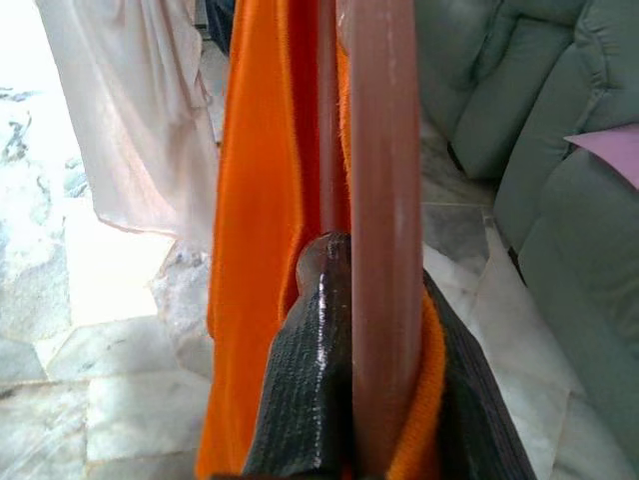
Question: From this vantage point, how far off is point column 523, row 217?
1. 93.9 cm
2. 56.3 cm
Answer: 1.

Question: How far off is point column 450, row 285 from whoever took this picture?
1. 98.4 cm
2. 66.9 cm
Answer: 1.

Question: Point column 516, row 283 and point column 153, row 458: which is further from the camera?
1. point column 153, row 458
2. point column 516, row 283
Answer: 2.

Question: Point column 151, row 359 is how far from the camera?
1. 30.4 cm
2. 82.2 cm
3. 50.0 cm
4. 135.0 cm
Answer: 2.

